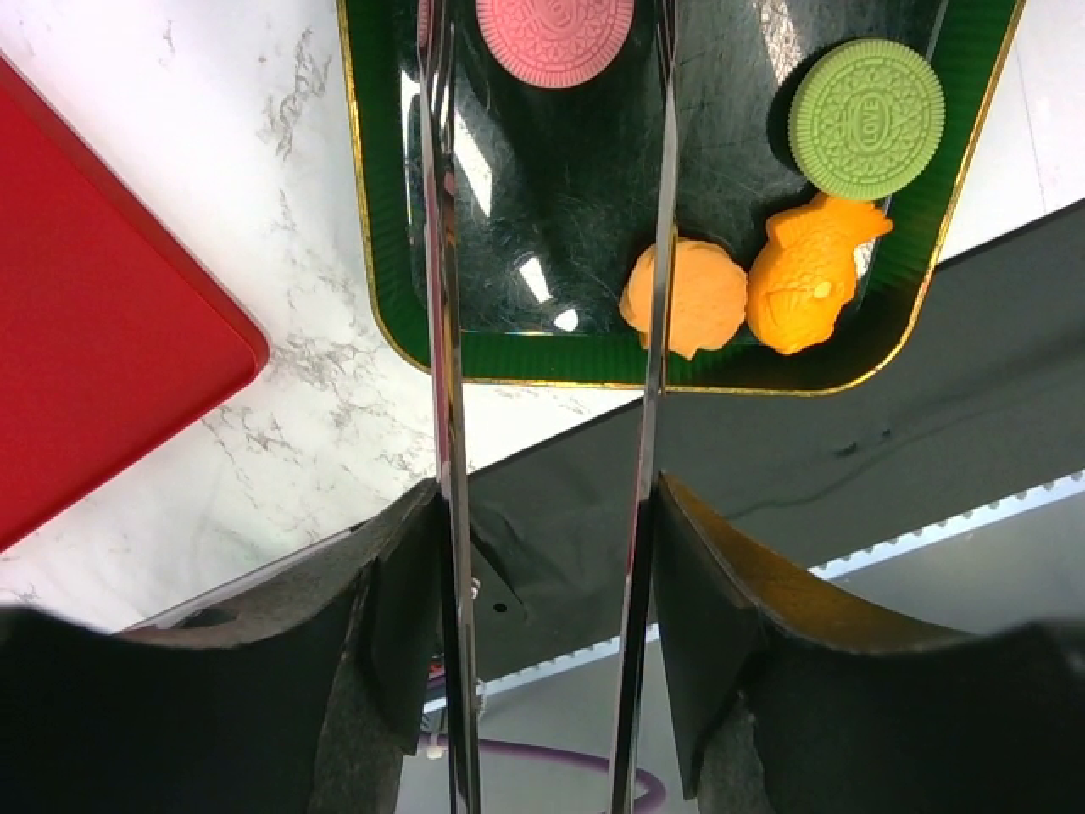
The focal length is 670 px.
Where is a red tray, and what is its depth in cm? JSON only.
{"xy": [122, 343], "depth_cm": 25.4}
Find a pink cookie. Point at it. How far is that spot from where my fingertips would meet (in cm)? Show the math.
Where the fingertips would meet: at (544, 492), depth: about 14.9 cm
Pink cookie: at (555, 43), depth: about 19.1 cm
Forward = object depth - fingertip depth = 19.1 - 14.9 = 4.2 cm
Right of the fingertips: about 0.3 cm
Down from the fingertips: about -12.4 cm
Straight-line distance = sqrt(forward^2 + right^2 + down^2) = sqrt(4.2^2 + 0.3^2 + (-12.4)^2) = 13.1 cm
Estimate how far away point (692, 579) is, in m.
0.103
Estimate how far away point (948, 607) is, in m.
0.318
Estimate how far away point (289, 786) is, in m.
0.066
